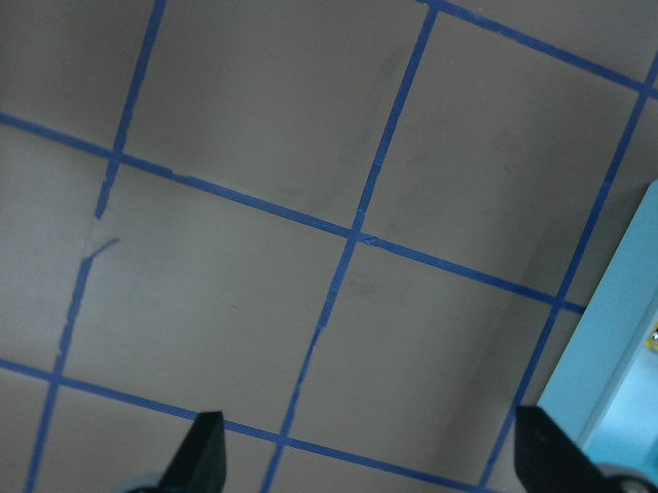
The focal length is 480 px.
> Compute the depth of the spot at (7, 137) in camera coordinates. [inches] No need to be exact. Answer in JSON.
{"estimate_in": 18}
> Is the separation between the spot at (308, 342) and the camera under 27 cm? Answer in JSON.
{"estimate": false}
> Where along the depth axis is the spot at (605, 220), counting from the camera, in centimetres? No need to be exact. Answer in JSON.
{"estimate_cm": 51}
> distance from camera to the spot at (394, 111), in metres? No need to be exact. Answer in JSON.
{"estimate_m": 0.48}
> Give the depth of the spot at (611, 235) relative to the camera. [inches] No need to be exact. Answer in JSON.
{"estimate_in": 20}
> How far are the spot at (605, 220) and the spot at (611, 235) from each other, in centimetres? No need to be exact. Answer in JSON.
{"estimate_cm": 2}
